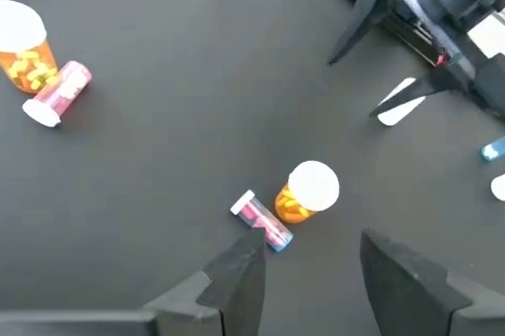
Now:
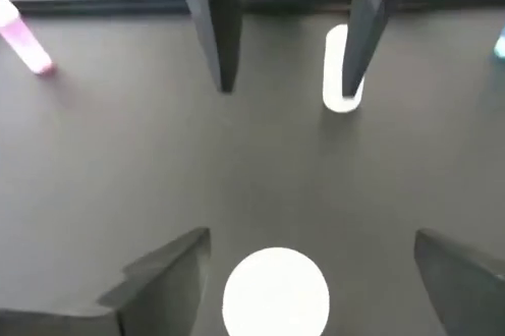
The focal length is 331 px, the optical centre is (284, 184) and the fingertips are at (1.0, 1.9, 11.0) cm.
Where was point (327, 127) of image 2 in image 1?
[368, 127]
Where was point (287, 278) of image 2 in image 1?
[321, 182]
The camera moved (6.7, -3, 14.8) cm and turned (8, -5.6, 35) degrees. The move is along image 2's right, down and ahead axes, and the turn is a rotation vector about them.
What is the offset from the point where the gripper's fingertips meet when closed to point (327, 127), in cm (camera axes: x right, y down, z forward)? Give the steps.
Same point in image 1: (368, 127)
Lens distortion: small
Without the rotation = (368, 127) rotated by (-8, 5.6, -35) degrees = (364, 123)
Disparity in x = 364 - 327 = 37 px
Pixels from centre = 364 - 284 = 80 px
Depth = (focal length * move right - pixels from centre * move ahead) / disparity = (331 * 6.7 - 80 * 14.8) / 37 = (2217.7 - 1184) / 37 = 1033.7 / 37 = 27.9 cm
Right of the camera = (x - centre x) * depth / focal length = (327 - 284) * 27.9 / 331 = 3.6 cm
Down from the camera = (y - centre y) * depth / focal length = (127 - 184) * 27.9 / 331 = -4.8 cm
From the fingertips = (right, down, depth) - fingertips = (3.6, -4.8, 27.9) - (1.0, 1.9, 11.0) = (2.6, -6.7, 16.9) cm
Would the fingertips close on that exact spot? no
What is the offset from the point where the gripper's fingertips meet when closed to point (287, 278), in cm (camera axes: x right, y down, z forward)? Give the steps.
Same point in image 1: (321, 182)
Lens distortion: small
Without the rotation = (321, 182) rotated by (-8, 5.6, -35) degrees = (358, 195)
Disparity in y = 195 - 278 = -83 px
Pixels from centre = 195 - 184 = 11 px
Depth = (focal length * move down - pixels from centre * move ahead) / disparity = (331 * (-3) - 11 * 14.8) / (-83) = (-993 - 162.8) / (-83) = -1155.8 / (-83) = 13.9 cm
Right of the camera = (x - centre x) * depth / focal length = (287 - 284) * 13.9 / 331 = 0.1 cm
Down from the camera = (y - centre y) * depth / focal length = (278 - 184) * 13.9 / 331 = 3.9 cm
From the fingertips = (right, down, depth) - fingertips = (0.1, 3.9, 13.9) - (1.0, 1.9, 11.0) = (-0.9, 2.0, 2.9) cm
Would the fingertips close on that exact spot? no
